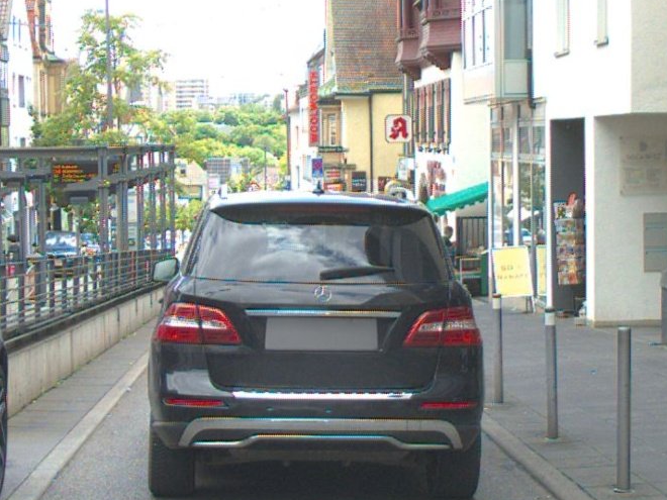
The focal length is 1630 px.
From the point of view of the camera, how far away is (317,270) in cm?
870

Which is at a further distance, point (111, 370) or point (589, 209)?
point (589, 209)

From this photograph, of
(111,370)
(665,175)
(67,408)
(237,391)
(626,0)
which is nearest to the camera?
(237,391)

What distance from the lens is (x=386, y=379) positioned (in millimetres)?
8661

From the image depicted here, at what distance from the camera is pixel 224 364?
867 centimetres

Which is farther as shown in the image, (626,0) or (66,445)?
(626,0)

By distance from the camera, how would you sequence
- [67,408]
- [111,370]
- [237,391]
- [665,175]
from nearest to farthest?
[237,391], [67,408], [111,370], [665,175]

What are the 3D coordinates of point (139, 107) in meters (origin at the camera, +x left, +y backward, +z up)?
(5.07, -42.57, 3.56)

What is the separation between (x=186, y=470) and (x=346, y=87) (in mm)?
66214

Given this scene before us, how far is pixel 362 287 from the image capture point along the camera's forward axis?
8627 millimetres

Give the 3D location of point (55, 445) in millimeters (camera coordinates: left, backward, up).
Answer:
(1962, -11470, -1319)

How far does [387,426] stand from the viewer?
855 centimetres

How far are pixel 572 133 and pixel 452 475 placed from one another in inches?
712

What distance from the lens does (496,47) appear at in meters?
28.2

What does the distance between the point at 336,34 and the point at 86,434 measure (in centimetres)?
6524

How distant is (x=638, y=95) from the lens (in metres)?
21.2

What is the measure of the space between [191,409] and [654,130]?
52.9 feet

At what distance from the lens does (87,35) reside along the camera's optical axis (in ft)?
138

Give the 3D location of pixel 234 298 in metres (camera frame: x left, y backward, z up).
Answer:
(0.52, -8.66, -0.24)

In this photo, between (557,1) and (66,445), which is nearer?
(66,445)

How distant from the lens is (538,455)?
11.2 meters

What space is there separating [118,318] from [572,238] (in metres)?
8.06

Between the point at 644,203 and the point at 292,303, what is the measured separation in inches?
626
